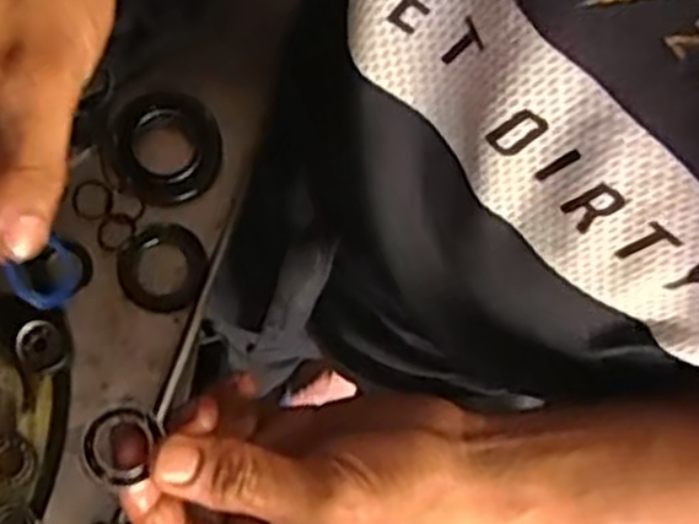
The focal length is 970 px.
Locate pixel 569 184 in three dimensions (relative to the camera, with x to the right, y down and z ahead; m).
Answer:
(0.070, -0.025, 0.322)

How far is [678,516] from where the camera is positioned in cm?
38.2

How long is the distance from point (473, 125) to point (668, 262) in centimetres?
7.6

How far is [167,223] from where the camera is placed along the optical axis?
20.63 inches

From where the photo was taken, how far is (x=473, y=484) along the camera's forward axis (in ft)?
1.177

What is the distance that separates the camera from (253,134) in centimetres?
57.3

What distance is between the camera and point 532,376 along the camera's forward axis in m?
0.431

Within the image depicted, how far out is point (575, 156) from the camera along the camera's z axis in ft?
1.024

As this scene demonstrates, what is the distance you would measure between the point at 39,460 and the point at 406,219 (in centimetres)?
24.0

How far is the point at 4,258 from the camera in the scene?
326 millimetres

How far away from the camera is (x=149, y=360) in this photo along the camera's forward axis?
517mm

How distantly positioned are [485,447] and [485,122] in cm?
12.7

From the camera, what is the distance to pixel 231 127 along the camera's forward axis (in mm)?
566

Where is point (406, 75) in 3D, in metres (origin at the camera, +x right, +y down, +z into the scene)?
(0.019, -0.065, 0.336)

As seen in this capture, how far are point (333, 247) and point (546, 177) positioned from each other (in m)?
0.152

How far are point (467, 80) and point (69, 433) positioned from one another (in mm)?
300

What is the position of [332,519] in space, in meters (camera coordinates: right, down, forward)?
(-0.007, 0.087, 0.337)

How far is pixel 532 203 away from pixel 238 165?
0.852 feet
